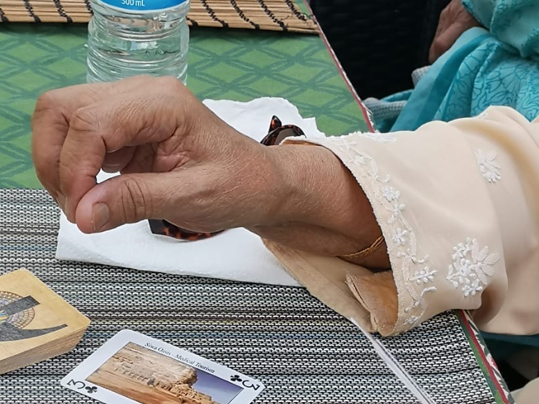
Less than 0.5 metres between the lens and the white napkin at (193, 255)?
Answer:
No
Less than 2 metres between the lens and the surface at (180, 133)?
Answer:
Yes
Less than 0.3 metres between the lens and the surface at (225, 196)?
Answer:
No
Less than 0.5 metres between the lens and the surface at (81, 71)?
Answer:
No
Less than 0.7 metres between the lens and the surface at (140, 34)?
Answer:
No
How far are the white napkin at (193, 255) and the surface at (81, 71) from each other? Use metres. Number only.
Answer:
0.226
